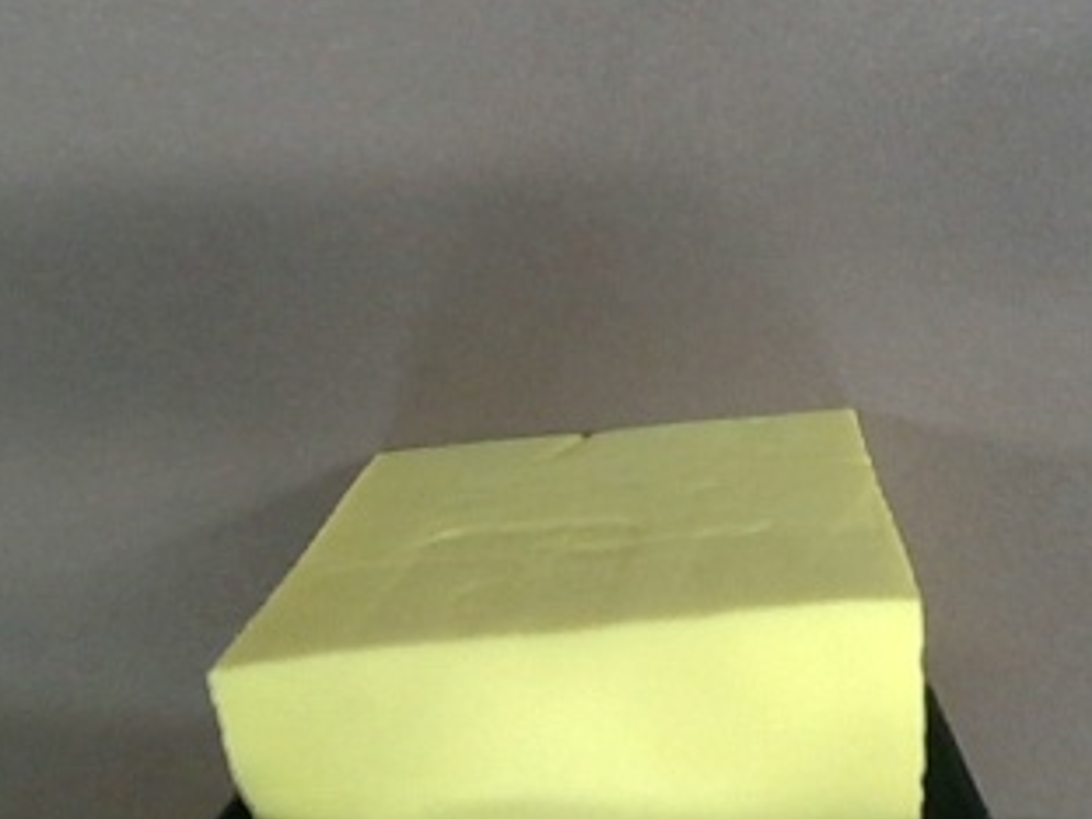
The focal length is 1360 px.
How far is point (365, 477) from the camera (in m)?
0.165
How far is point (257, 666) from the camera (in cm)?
11.5
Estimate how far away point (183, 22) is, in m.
0.166
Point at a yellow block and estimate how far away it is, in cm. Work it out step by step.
Position in the image: (568, 712)
Edge pixels: (236, 772), (921, 742)
Size in pixels = sqrt((921 - 236)^2 + (772 - 742)^2) = 686 px
True size ≈ 6.0 cm
Depth = focal length * true size / size in pixels = 1360 * 6.0 / 686 = 11.9 cm
